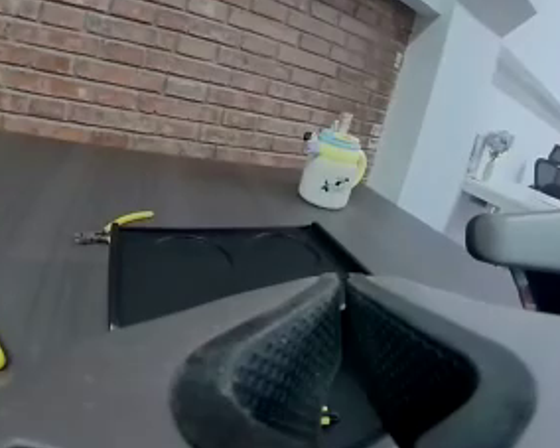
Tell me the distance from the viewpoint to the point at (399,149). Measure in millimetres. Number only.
1036

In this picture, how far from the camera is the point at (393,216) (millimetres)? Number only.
698

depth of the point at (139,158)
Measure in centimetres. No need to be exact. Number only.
63

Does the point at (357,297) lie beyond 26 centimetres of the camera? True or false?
false

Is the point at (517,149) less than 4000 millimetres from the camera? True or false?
true

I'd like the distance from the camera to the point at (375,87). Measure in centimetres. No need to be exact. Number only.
99

